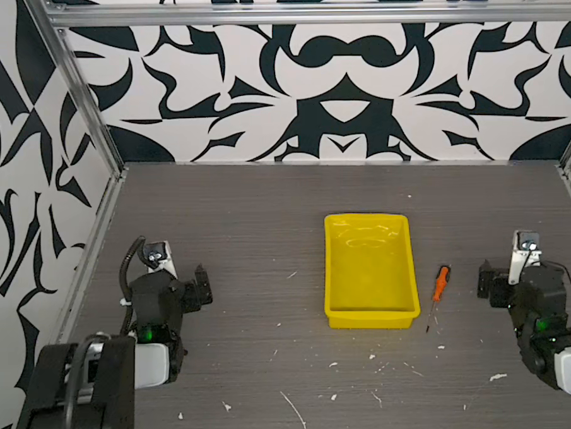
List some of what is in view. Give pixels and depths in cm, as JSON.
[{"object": "orange handled screwdriver", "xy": [442, 277], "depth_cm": 100.1}, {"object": "yellow plastic bin", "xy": [369, 268], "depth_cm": 104.5}]
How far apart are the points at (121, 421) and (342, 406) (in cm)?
46.6
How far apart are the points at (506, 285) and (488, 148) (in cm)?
54.0
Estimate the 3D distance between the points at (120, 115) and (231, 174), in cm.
30.1
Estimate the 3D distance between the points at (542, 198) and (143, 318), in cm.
96.8
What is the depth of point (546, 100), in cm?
113.8
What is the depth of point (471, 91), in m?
1.134
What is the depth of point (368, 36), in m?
1.016
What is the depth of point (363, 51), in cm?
104.3
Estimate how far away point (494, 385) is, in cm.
88.1
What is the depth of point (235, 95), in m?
1.129
